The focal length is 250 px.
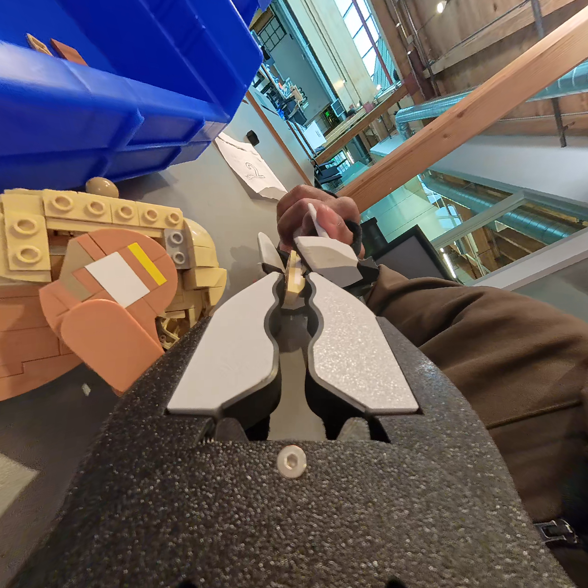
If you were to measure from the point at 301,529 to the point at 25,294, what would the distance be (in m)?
0.098

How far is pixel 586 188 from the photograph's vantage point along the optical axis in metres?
2.097

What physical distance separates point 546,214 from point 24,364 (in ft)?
13.998

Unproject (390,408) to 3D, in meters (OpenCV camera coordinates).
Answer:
(0.025, 0.029, 0.064)

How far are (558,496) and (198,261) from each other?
0.973ft

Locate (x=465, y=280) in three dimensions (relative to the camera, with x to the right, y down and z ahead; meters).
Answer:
(3.223, -0.257, 4.648)

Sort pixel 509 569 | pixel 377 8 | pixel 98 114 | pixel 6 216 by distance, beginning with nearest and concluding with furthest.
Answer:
pixel 509 569
pixel 6 216
pixel 98 114
pixel 377 8

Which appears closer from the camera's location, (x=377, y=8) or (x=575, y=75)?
(x=575, y=75)

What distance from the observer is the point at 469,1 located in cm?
312.4

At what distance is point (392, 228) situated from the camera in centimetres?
427.9

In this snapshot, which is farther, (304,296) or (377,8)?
(377,8)

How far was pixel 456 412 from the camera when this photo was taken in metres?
0.062

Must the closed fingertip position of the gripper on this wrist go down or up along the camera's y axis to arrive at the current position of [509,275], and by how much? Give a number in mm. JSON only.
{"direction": "up", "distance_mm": 140}

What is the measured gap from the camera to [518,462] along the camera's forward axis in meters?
0.206

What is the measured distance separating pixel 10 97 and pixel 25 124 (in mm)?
11

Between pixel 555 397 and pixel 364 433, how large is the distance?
0.278 meters

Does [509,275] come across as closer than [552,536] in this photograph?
No

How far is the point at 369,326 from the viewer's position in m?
0.090

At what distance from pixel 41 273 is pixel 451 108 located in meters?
2.007

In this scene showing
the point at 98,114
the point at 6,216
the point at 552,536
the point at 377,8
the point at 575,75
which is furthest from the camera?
the point at 377,8

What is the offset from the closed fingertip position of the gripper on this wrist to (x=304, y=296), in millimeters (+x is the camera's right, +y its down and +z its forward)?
(6, 11, -20)

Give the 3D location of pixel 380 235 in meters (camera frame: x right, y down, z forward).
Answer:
(0.554, -0.374, 1.574)

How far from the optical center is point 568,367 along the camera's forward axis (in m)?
0.232

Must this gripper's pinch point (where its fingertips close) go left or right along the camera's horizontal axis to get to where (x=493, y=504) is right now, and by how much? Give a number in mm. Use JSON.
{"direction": "right", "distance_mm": 39}

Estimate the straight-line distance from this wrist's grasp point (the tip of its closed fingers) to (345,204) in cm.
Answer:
9.0

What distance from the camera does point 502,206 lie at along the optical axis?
272.2 centimetres

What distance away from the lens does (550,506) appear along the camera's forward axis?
181 mm
